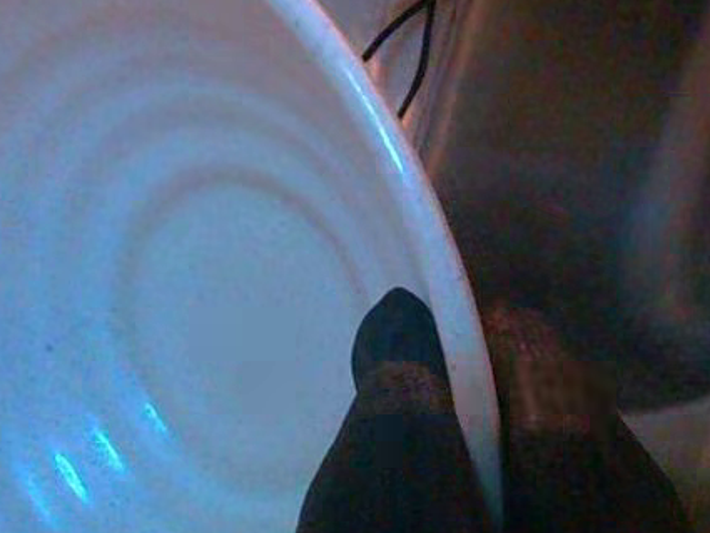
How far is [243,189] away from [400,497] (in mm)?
80

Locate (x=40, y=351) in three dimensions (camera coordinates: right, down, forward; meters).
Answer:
(-0.074, 0.020, 0.166)

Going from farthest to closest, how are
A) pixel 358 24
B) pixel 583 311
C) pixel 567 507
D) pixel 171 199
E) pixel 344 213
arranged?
pixel 358 24 > pixel 583 311 > pixel 171 199 > pixel 344 213 > pixel 567 507

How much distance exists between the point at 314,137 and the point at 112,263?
0.07 meters

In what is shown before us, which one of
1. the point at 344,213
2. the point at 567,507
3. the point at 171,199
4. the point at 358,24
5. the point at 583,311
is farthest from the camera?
the point at 358,24

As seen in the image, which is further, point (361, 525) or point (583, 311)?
point (583, 311)

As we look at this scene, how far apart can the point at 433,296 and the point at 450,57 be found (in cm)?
41.1

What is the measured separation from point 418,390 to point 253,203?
6.9cm

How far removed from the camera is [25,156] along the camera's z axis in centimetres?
14.5

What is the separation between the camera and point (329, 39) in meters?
0.07

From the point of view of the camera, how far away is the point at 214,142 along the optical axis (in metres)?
0.13

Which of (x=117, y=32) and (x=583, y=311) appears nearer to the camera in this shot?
(x=117, y=32)

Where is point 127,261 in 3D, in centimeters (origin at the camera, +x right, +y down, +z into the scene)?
(-4.9, -0.1, 15.2)

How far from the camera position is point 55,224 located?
0.15 meters

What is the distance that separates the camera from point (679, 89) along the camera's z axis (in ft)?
1.42

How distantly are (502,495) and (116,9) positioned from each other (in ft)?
0.32

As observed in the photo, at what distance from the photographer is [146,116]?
132 millimetres

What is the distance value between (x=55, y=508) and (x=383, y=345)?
0.13 meters

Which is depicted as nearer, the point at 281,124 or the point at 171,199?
the point at 281,124

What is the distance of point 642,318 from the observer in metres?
0.39

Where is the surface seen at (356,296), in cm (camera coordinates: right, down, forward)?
(0.1, 0.5, 11.7)

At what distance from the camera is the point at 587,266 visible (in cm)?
41.7

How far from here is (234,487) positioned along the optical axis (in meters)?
0.15
